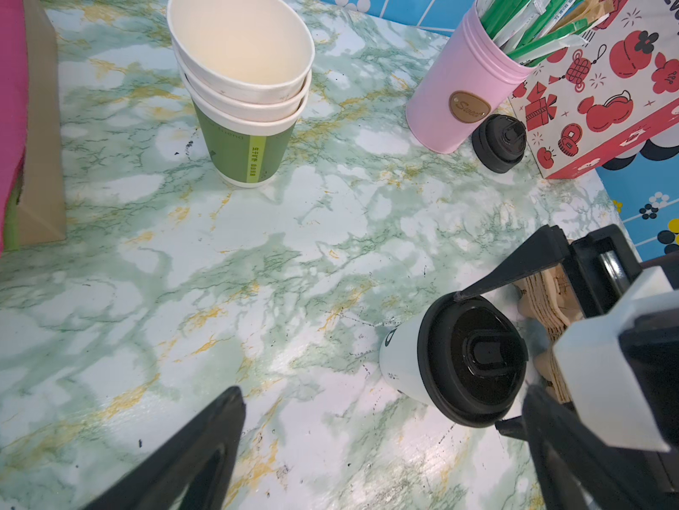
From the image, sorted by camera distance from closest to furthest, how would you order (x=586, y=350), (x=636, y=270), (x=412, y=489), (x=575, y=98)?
(x=586, y=350)
(x=636, y=270)
(x=412, y=489)
(x=575, y=98)

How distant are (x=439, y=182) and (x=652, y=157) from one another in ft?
1.821

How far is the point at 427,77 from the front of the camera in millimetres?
368

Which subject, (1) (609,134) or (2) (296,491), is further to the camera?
(1) (609,134)

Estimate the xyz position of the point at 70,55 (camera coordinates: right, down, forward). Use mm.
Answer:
(-252, -177, 299)

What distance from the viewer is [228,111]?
0.202m

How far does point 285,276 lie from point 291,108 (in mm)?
148

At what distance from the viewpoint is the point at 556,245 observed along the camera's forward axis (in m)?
0.145

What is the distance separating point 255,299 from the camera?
282 mm

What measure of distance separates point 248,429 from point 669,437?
258 mm

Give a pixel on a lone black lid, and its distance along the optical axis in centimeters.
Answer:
(498, 142), 42.0 centimeters

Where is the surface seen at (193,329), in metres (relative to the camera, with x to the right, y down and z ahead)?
(-0.120, 0.057, 0.262)

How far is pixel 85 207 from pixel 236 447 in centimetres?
25.9

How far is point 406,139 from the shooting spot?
0.406m

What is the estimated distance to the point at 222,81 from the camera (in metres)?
0.180

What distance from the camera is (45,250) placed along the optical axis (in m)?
0.250

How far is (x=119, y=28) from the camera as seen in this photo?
1.059ft
